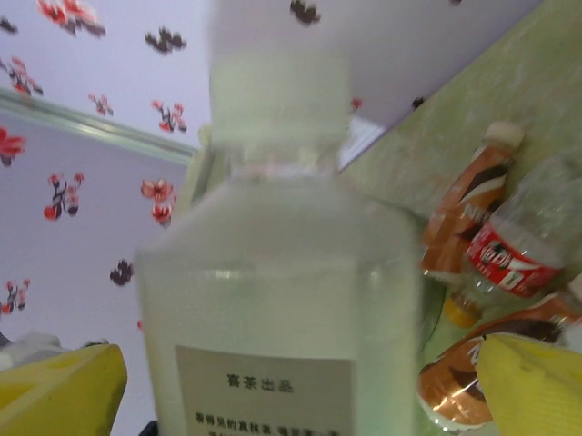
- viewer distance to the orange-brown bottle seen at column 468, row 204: 33 centimeters
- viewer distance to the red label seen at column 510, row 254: 26 centimeters
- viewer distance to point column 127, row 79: 65 centimeters
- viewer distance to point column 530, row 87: 35 centimeters
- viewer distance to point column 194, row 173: 31 centimeters
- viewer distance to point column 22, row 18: 56 centimeters
